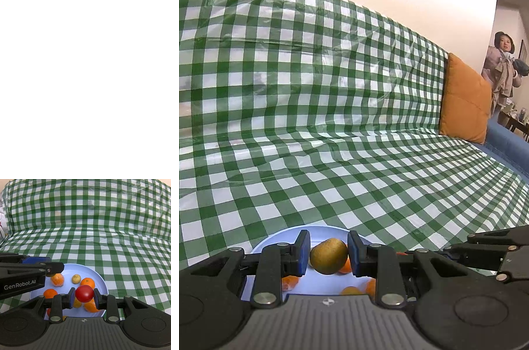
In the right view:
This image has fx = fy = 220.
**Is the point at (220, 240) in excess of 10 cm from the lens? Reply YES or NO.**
YES.

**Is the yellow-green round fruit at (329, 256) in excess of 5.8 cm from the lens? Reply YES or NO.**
YES.

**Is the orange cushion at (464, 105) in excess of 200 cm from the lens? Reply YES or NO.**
NO.

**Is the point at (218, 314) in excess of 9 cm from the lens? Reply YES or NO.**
NO.

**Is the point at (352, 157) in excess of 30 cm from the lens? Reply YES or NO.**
YES.

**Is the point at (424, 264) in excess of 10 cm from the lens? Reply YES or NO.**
NO.

